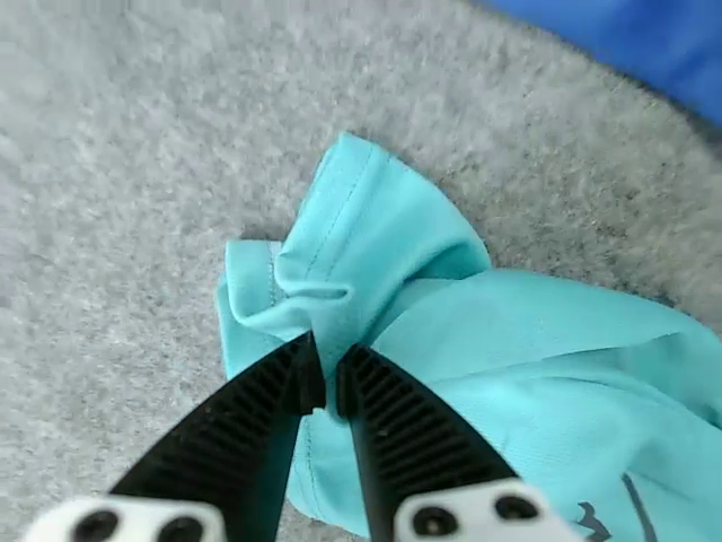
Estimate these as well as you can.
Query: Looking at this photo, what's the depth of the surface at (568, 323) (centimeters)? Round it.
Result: Maybe 15 cm.
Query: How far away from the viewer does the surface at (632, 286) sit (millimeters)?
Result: Looks like 187 mm.
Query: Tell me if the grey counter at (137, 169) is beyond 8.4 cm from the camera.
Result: Yep.
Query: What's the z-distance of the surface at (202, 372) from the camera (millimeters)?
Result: Depth: 201 mm.
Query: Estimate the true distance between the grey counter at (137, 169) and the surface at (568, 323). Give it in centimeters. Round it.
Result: Straight line: 14 cm.
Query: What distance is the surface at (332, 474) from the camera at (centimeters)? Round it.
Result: It's about 17 cm away.
